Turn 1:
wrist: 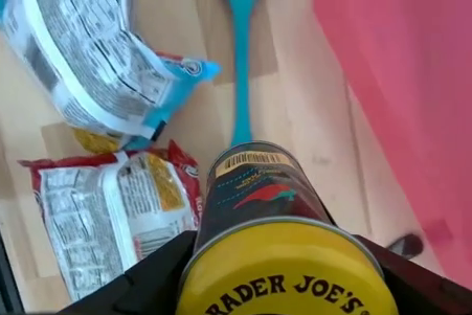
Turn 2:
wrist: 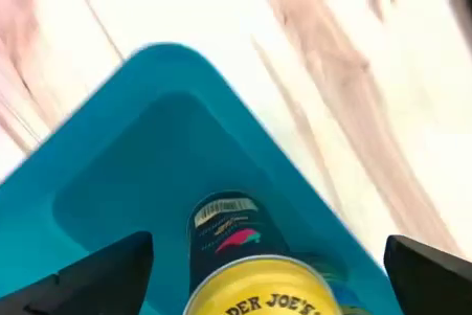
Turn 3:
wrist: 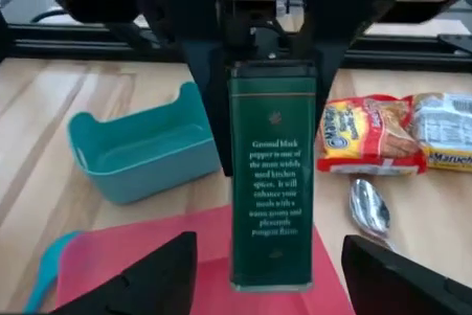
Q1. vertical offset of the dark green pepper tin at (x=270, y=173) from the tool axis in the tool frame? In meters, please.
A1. up 0.019

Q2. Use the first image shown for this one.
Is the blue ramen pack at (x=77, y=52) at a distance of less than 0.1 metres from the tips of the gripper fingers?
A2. No.

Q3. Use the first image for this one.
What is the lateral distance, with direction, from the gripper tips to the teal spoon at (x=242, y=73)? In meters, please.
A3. left 0.010

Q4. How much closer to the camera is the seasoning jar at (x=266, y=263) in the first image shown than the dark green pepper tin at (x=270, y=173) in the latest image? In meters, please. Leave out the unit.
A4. 0.058

